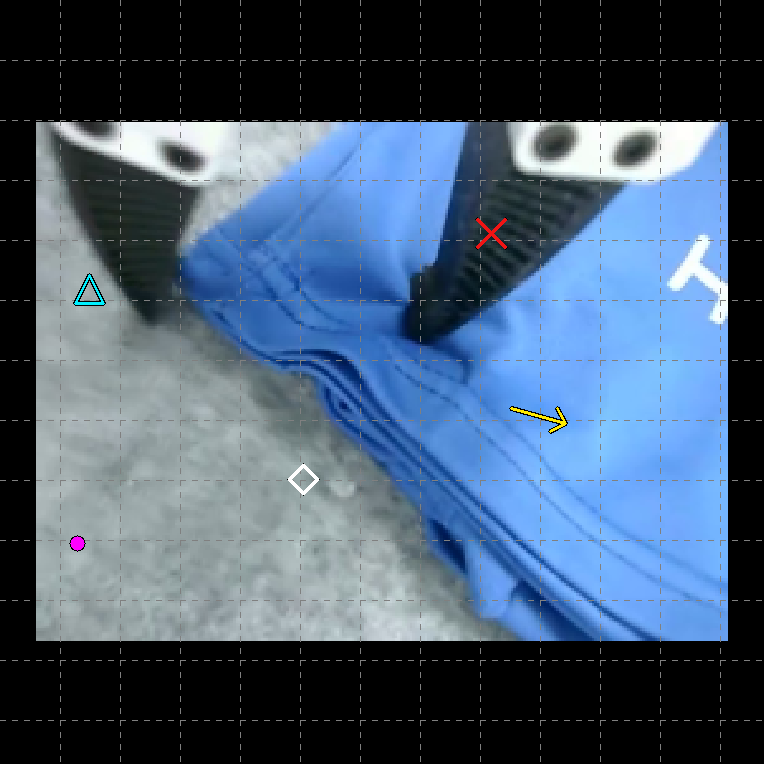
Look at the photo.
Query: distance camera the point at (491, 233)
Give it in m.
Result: 0.092 m.
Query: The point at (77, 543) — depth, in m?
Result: 0.098 m.
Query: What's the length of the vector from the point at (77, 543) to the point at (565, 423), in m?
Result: 0.111 m.
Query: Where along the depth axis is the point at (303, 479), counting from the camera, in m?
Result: 0.112 m.
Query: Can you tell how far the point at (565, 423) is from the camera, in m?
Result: 0.123 m.
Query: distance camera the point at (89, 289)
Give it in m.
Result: 0.115 m.
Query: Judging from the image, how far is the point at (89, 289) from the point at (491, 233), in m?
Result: 0.092 m.
